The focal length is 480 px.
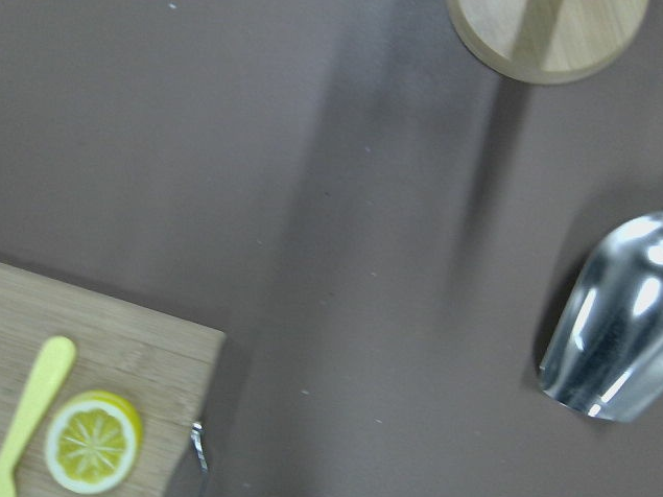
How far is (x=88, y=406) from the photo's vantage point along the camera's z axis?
1.011ft

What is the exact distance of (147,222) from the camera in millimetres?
350

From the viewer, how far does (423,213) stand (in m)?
0.350

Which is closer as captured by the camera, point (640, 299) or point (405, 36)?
point (640, 299)

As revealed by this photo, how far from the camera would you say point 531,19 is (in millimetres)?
345

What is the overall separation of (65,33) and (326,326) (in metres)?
0.291

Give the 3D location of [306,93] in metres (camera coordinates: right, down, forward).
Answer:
(-0.018, -0.114, 0.355)

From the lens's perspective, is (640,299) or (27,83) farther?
(27,83)

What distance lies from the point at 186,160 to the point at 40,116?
11.4 centimetres

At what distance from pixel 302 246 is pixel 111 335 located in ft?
0.469

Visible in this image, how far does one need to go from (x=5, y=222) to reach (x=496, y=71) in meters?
0.375

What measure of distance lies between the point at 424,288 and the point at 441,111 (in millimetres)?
131

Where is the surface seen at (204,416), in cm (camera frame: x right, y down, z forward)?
(-9.0, 11.8, 34.0)

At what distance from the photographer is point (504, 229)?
1.143ft

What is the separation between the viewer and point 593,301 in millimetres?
319

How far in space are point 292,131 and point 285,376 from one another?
6.98 inches

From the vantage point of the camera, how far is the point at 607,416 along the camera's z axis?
0.324 m

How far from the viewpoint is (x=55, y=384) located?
319 millimetres

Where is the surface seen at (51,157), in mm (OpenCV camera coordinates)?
(-205, -67, 353)

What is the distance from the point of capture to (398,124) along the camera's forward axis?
0.354 meters
